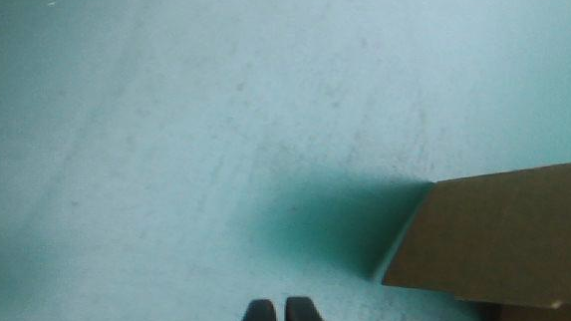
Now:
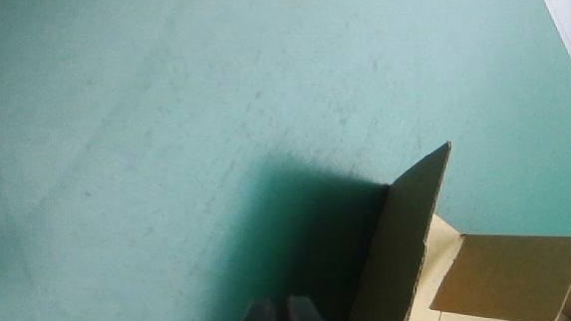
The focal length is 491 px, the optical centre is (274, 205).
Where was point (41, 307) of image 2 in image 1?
[41, 317]
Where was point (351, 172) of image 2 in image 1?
[350, 156]
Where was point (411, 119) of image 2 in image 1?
[410, 93]
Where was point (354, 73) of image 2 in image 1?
[341, 53]
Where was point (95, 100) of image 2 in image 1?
[71, 111]
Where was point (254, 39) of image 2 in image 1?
[229, 32]
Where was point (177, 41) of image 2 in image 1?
[149, 43]
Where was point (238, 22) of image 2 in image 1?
[211, 17]
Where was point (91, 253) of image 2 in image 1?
[85, 260]
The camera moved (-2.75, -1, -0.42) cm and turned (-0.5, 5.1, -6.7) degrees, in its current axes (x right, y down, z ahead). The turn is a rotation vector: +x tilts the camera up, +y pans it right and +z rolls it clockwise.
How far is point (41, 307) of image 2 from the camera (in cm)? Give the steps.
Same point in image 1: (41, 317)
Lens distortion: small
Corrected for the turn = (41, 317) rotated by (0.5, -5.1, 6.7) degrees = (-27, 286)
Parallax in x = -27 - 41 = -68 px
Pixels from centre = -27 - 274 = -301 px
Depth = (focal length · move right - pixels from centre · move ahead) / parallax = (491 · (-2.75) - (-301) · (-0.42)) / (-68) = (-1350.25 - 126.42) / (-68) = -1476.67 / (-68) = 21.7 cm
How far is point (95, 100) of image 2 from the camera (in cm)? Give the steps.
Same point in image 1: (71, 111)
Lens distortion: small
Corrected for the turn = (71, 111) rotated by (0.5, -5.1, 6.7) degrees = (31, 76)
Parallax in x = 31 - 95 = -64 px
Pixels from centre = 31 - 274 = -243 px
Depth = (focal length · move right - pixels from centre · move ahead) / parallax = (491 · (-2.75) - (-243) · (-0.42)) / (-64) = (-1350.25 - 102.06) / (-64) = -1452.31 / (-64) = 22.7 cm
